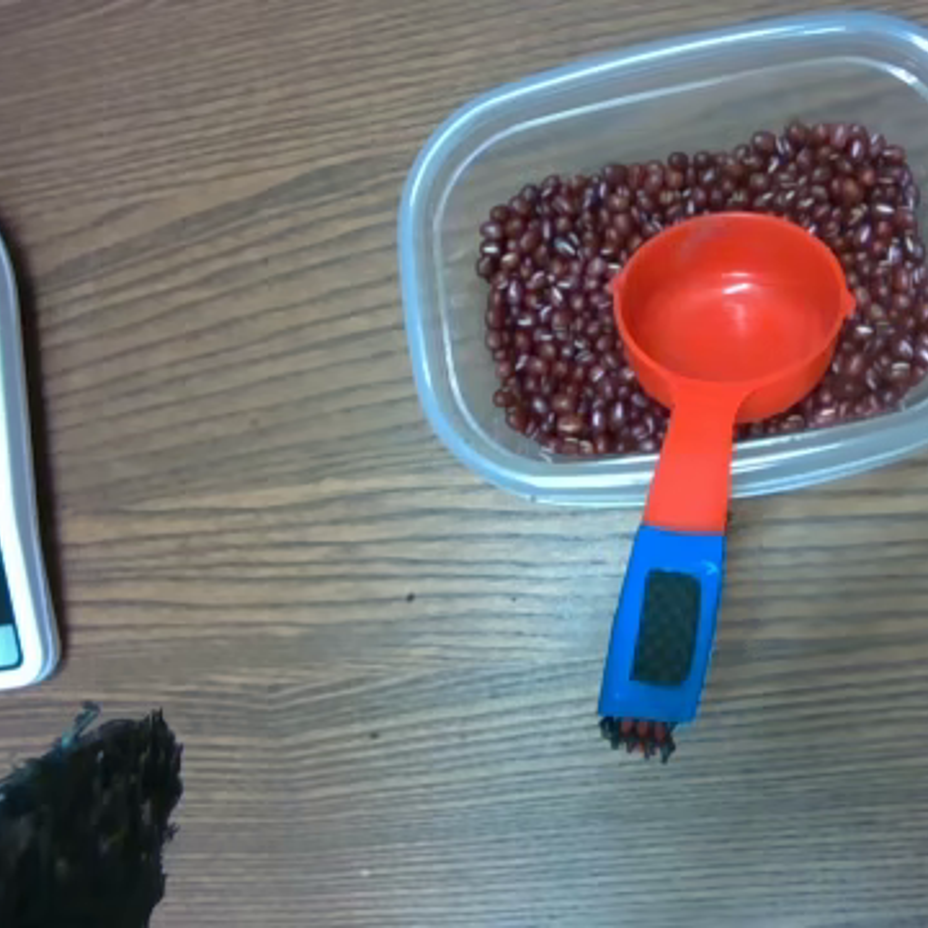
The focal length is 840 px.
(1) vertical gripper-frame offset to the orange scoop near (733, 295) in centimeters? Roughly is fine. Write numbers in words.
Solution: Up by one centimetre.
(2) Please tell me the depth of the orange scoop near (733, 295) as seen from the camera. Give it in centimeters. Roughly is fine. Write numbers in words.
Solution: Twenty-six centimetres.
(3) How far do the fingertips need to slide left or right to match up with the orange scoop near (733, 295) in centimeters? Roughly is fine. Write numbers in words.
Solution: Right by four centimetres.
